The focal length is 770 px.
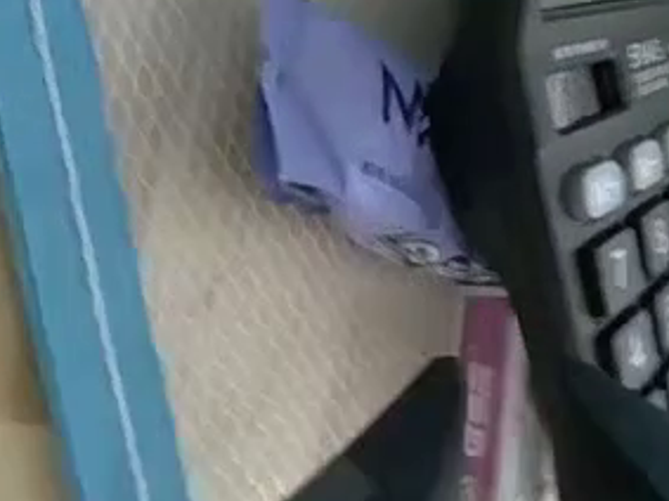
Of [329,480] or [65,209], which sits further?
[65,209]

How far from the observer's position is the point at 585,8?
0.399ft

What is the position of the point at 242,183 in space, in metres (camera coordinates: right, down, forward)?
(-0.015, -0.011, 0.130)

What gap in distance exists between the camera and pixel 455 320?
0.525ft

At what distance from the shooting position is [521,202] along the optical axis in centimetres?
11.9

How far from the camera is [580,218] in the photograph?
4.63 inches

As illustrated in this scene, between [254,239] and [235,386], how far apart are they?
2.4 cm

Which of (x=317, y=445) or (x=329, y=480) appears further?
(x=317, y=445)

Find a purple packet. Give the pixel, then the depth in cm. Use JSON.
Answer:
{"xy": [369, 152], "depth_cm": 12.8}

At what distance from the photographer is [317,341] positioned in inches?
5.47

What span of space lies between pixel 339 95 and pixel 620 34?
50mm

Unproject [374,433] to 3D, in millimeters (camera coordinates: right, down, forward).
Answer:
(4, 19, 78)

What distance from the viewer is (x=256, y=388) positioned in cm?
13.0

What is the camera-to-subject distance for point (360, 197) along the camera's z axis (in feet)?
0.408

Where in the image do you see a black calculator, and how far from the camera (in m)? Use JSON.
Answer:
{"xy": [644, 164], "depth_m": 0.131}

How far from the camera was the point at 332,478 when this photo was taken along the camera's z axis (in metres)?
0.069

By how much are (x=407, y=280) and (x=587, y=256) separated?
0.140 ft

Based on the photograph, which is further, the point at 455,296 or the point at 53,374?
the point at 455,296

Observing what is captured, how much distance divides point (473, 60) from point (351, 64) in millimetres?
21
